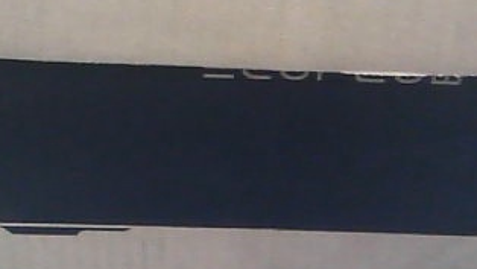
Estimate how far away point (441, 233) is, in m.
0.28
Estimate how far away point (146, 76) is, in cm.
24.2
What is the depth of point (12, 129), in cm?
25.1
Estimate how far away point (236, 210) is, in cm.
27.1
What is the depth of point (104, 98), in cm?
24.5
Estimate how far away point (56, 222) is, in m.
0.27
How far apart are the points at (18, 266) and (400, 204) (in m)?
0.14
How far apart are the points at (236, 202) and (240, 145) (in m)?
0.03
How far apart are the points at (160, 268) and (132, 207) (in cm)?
3.1
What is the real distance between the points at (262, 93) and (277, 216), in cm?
5.2
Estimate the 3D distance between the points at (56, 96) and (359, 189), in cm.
10.9
